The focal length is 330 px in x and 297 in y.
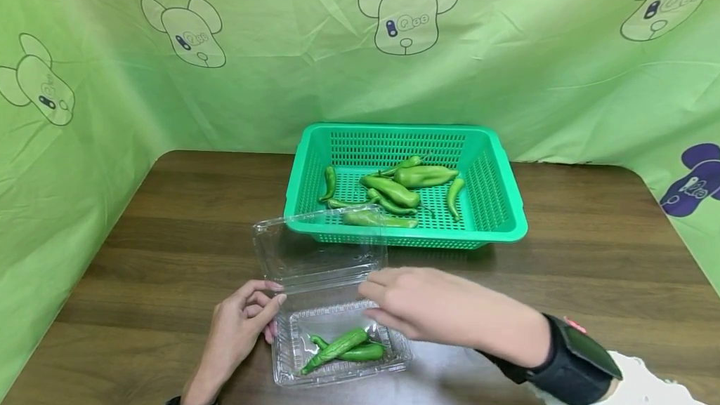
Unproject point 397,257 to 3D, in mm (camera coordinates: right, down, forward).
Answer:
(60, 100, 538)

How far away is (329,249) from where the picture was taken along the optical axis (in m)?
0.467

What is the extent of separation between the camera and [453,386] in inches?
16.84

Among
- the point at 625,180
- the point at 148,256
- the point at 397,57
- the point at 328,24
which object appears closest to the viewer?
the point at 328,24

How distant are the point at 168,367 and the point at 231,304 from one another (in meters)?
0.159

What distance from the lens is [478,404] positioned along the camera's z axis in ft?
1.361

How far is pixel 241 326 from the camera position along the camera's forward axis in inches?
15.15

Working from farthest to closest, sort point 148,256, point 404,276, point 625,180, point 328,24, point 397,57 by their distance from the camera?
point 625,180, point 148,256, point 397,57, point 328,24, point 404,276

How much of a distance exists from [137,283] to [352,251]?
35.7 cm

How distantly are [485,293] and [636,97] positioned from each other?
1.645 feet

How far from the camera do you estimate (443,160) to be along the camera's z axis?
2.108 feet

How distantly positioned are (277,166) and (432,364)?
500 mm

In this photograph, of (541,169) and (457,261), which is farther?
(541,169)

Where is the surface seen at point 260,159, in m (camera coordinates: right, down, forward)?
(-0.218, -0.105, 0.707)

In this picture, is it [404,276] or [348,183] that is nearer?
[404,276]

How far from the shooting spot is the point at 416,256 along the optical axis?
0.545m

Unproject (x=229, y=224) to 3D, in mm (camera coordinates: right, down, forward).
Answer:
(-239, 45, 584)

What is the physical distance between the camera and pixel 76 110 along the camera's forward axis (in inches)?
18.27

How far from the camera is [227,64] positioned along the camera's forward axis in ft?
1.665

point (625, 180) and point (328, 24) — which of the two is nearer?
point (328, 24)

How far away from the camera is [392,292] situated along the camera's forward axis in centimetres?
29.6

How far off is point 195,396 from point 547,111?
26.66 inches

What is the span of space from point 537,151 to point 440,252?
1.032 ft
